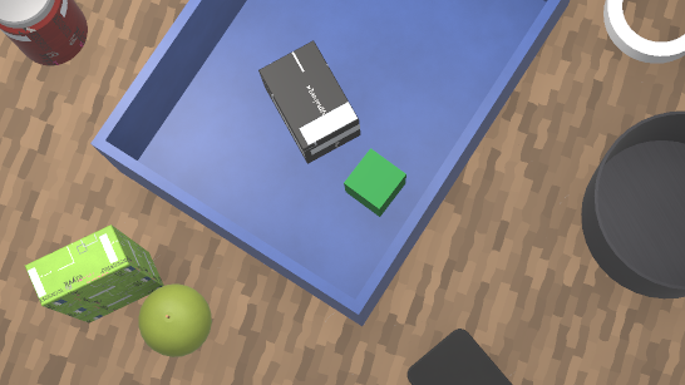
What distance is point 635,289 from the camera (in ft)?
3.756

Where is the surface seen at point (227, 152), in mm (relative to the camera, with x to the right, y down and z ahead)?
(-119, -42, 1209)

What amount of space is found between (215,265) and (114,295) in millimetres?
118

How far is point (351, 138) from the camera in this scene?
120.0 centimetres

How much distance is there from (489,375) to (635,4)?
41.8 centimetres

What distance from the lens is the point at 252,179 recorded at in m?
1.202

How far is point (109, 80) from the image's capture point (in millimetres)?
1234

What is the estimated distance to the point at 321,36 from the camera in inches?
48.43

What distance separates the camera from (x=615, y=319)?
3.805 ft

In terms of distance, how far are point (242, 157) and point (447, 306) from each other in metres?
0.261

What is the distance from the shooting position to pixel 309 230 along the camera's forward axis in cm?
118.9

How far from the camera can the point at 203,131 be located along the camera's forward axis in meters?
1.215

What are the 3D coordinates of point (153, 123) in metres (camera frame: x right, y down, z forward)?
(-0.193, -0.071, 1.192)

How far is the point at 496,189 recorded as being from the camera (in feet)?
3.910

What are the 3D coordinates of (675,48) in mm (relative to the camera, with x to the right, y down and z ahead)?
(338, -146, 1189)
